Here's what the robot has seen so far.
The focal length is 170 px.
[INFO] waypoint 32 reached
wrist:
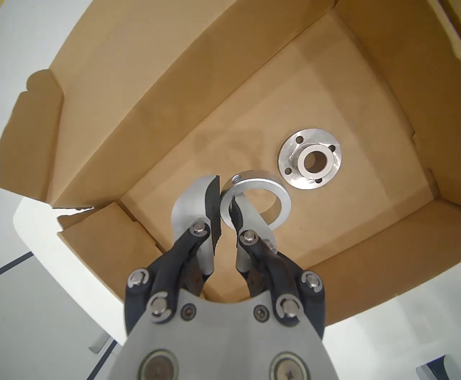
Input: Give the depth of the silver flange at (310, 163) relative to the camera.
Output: The estimated depth of the silver flange at (310, 163) from the camera is 16.3 cm.
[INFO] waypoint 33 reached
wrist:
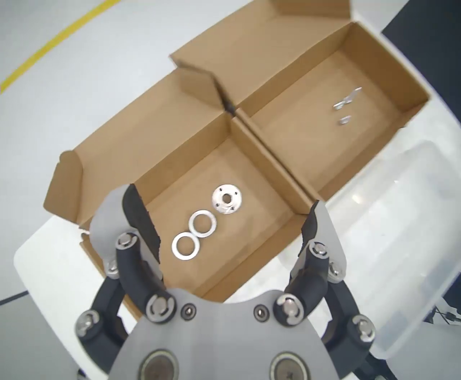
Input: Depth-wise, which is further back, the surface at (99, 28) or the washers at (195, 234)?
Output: Between the surface at (99, 28) and the washers at (195, 234), the greater distance from the camera belongs to the surface at (99, 28).
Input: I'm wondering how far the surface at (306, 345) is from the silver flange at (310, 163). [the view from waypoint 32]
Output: The Euclidean distance from the silver flange at (310, 163) to the surface at (306, 345) measures 14.8 cm.
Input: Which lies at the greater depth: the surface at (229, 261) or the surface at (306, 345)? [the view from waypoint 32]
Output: As for the surface at (229, 261) and the surface at (306, 345), the farther away is the surface at (229, 261).
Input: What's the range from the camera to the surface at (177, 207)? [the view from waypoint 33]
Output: From where the picture was taken, the surface at (177, 207) is about 33.2 cm away.
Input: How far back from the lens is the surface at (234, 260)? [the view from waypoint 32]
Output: The surface at (234, 260) has a depth from the camera of 20.8 cm.
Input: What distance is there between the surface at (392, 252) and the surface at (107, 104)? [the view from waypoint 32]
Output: The surface at (392, 252) and the surface at (107, 104) are 28.2 cm apart.
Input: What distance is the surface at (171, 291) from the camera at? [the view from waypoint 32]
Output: The camera's distance to the surface at (171, 291) comes out to 6.1 cm.
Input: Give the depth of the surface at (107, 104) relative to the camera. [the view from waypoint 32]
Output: Relative to the camera, the surface at (107, 104) sits at a depth of 13.7 cm.
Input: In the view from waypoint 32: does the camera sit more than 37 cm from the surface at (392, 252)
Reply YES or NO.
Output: NO
